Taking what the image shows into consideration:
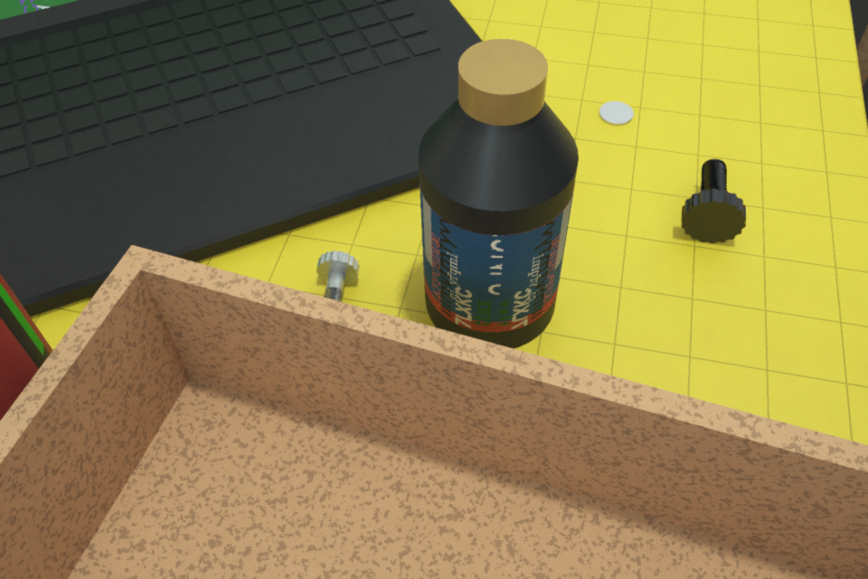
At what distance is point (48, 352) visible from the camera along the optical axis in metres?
0.300

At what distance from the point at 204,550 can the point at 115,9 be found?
350 millimetres

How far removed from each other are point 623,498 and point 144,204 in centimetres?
26.1

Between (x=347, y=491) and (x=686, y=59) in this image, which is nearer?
(x=347, y=491)

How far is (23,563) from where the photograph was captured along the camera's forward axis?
0.272m

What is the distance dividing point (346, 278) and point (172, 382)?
0.294ft

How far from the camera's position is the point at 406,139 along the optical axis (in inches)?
16.77

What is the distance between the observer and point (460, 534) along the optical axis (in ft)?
1.006

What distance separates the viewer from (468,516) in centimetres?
31.1

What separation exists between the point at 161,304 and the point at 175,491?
0.073 meters

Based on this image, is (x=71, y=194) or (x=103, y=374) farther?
(x=71, y=194)

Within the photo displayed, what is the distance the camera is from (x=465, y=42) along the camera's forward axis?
475 mm

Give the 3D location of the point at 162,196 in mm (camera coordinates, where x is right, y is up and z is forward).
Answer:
(-133, 45, 404)

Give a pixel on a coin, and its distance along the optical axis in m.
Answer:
[616,113], 0.450 m

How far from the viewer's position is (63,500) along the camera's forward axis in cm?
28.5

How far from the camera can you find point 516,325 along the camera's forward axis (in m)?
0.346

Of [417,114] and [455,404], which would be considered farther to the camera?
[417,114]

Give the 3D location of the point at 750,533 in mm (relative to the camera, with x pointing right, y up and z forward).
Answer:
(112, -86, 293)
